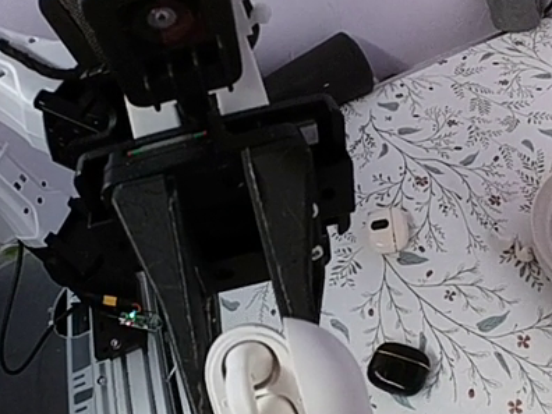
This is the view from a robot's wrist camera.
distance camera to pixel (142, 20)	0.105 metres
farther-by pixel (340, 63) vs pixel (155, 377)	0.153 metres
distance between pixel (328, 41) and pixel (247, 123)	0.528 metres
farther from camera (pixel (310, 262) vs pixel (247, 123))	pixel (247, 123)
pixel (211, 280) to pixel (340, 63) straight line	0.515 metres
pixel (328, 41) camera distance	0.650 metres
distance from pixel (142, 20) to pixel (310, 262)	0.079 metres
